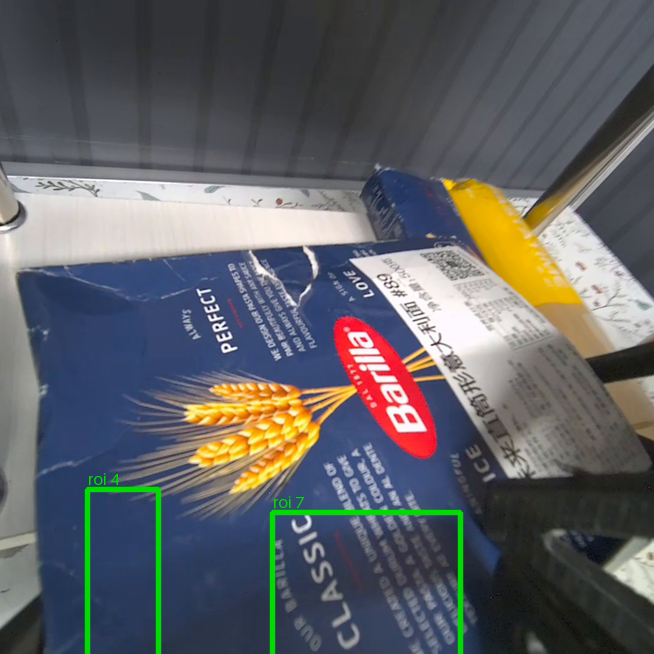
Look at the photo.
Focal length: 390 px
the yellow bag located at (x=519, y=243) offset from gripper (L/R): Right: 20.1 cm.
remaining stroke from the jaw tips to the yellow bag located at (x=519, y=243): 28.7 cm.
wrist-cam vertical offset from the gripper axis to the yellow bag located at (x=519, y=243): Up: 1.2 cm.
